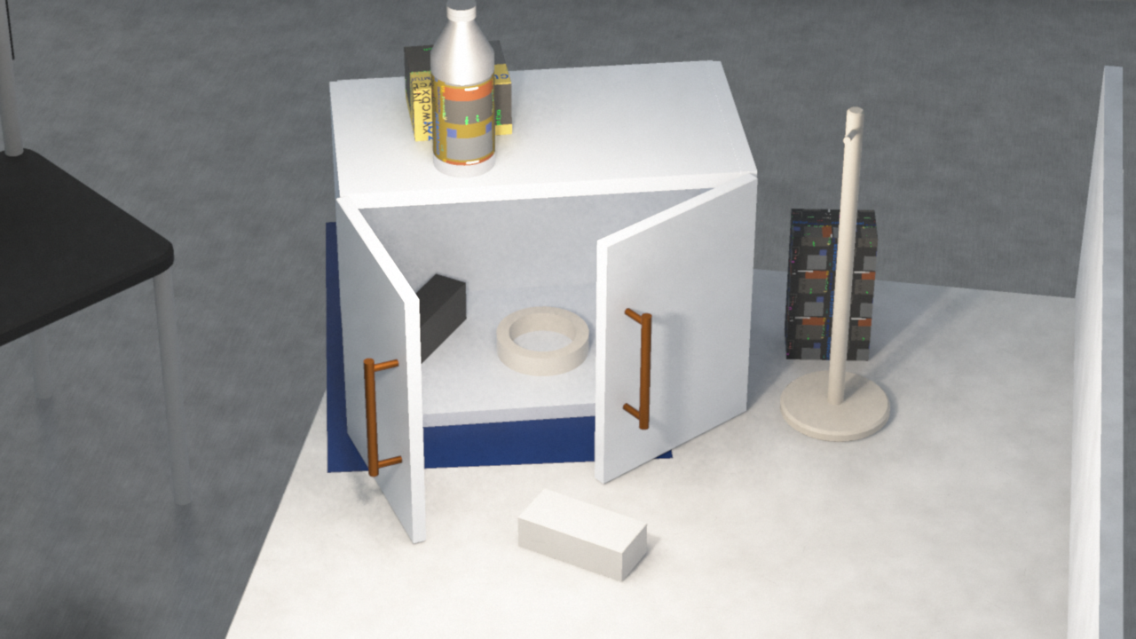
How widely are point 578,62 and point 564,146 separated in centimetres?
257.2

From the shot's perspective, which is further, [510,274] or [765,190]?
[765,190]

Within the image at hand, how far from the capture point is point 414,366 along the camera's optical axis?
9.077 ft

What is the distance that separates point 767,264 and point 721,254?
199.4cm

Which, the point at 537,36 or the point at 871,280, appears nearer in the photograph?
the point at 871,280

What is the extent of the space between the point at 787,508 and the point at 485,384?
378mm

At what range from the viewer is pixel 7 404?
14.966 feet

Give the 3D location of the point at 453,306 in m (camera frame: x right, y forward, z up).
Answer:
(-0.129, 3.164, 0.014)

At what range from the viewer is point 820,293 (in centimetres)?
311.7

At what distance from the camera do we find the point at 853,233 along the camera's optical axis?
116.15 inches

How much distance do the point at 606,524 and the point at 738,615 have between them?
167mm

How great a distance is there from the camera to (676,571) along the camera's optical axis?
2.857 m

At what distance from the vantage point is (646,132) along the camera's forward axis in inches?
117.70

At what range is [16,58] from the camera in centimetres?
552.1

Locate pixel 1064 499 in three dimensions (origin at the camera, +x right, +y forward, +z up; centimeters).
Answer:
(52.3, 295.8, -18.9)

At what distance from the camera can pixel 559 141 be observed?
9.755 ft

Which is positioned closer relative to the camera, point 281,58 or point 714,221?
point 714,221
